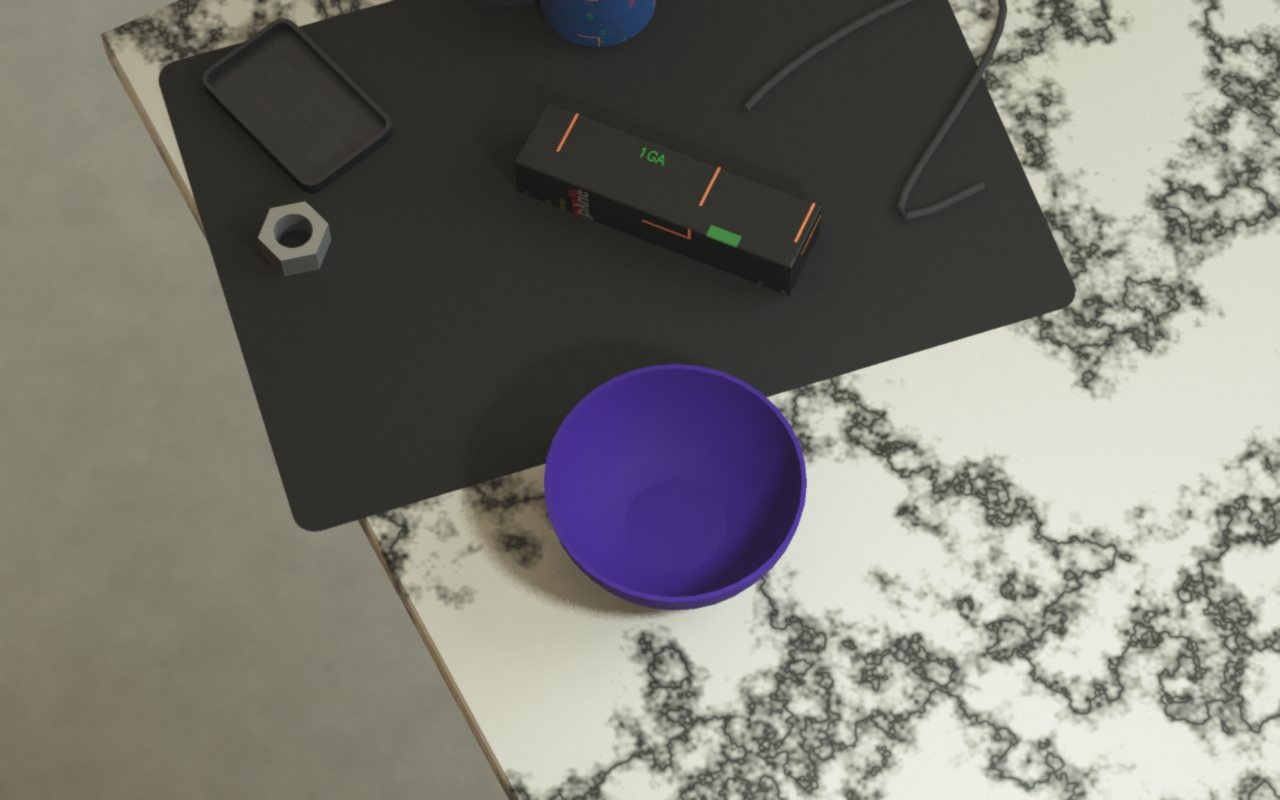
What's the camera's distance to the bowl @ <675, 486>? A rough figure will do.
about 197 cm
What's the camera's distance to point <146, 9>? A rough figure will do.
about 318 cm
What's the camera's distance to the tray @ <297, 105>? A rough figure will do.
about 210 cm
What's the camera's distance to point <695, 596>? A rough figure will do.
about 188 cm
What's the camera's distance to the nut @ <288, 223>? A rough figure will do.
about 205 cm
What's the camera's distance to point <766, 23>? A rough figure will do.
about 213 cm
